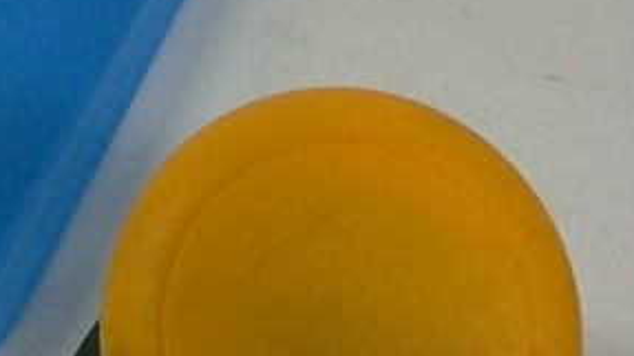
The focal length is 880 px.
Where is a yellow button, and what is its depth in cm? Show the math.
Pixel: (341, 304)
Edges: (102, 336), (579, 336)
Size in the image = 579 − 102 = 477 px
Real size ≈ 3.8 cm
Distance = focal length × real size / size in the image = 880 × 3.8 / 477 = 7.0 cm
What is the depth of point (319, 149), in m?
0.073
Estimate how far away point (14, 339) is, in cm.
29.7
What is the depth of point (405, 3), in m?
0.386
